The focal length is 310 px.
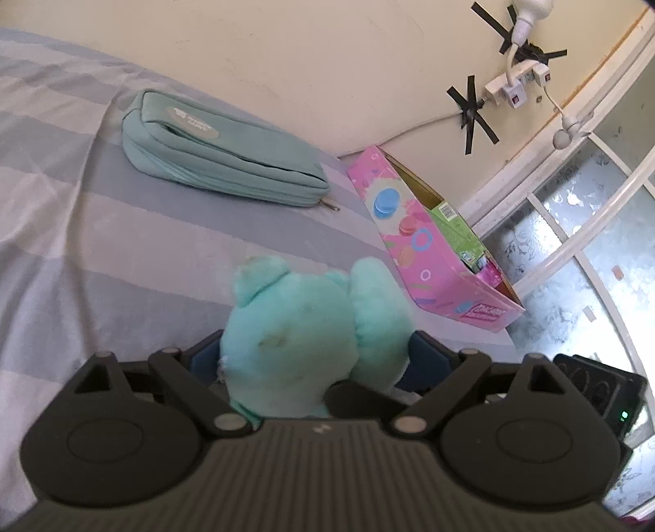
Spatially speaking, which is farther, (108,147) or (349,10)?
(349,10)

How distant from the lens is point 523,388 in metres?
0.066

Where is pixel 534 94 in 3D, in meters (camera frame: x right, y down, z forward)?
(0.506, -0.402, 0.503)

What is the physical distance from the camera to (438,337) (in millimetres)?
321

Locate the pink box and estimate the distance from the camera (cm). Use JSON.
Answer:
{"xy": [426, 254], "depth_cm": 33.6}

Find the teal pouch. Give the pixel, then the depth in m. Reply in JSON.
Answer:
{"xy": [221, 156], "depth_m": 0.219}

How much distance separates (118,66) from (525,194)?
0.897m

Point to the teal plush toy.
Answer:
(303, 340)

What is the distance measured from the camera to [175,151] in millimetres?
186

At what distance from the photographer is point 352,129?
0.502 meters

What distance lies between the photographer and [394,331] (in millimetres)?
129

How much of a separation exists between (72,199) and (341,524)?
19.5cm

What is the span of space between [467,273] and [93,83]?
0.450 metres

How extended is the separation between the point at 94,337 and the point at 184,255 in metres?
0.079

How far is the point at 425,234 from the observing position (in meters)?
0.343

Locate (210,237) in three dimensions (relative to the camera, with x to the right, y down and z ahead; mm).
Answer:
(-74, -19, 197)

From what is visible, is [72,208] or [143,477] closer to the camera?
[143,477]

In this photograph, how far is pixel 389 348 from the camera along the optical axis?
0.410ft

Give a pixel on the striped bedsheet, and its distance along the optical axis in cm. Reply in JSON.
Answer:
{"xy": [102, 246], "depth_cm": 13.4}

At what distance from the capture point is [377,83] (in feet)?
1.438

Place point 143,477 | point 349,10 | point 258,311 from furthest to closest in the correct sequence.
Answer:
point 349,10
point 258,311
point 143,477
